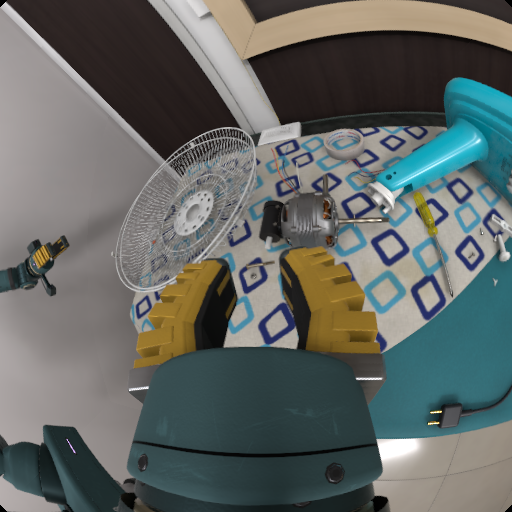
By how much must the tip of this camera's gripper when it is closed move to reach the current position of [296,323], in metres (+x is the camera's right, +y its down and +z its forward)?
(0.019, 0.016, -0.017)

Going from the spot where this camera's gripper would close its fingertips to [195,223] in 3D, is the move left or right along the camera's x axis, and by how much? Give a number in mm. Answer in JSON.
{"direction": "left", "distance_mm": 141}

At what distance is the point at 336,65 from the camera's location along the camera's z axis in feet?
1.518

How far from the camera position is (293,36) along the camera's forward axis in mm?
380

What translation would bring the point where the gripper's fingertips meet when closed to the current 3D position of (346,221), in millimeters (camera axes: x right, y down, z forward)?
(130, -67, 171)

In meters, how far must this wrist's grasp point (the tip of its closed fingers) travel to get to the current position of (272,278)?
0.237

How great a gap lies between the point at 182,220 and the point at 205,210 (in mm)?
78

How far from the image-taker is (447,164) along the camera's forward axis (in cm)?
22.0

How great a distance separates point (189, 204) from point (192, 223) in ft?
0.241

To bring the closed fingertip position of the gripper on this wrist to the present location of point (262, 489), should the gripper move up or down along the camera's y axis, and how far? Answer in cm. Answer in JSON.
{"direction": "down", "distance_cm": 1.7}

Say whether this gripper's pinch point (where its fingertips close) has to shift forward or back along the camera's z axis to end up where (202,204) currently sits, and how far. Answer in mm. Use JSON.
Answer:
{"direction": "forward", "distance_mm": 382}

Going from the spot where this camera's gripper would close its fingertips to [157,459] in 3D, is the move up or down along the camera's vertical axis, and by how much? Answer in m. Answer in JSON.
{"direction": "down", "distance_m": 0.020}

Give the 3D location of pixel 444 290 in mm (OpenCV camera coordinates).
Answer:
(267, 49, 219)

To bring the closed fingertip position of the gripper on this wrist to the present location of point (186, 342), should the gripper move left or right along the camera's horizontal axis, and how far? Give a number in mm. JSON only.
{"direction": "left", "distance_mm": 25}

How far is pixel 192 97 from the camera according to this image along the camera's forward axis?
0.665 metres

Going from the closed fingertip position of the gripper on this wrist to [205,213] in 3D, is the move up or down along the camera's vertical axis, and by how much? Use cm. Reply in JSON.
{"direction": "up", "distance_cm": 11.5}

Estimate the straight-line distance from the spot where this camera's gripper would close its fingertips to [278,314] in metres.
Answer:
0.219

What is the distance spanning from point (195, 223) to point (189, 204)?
3.20 inches

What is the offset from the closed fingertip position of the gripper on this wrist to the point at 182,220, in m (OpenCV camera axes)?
(-0.186, -0.107, 0.400)

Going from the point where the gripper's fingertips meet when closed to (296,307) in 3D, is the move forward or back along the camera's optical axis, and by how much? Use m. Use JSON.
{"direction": "back", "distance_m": 0.025}
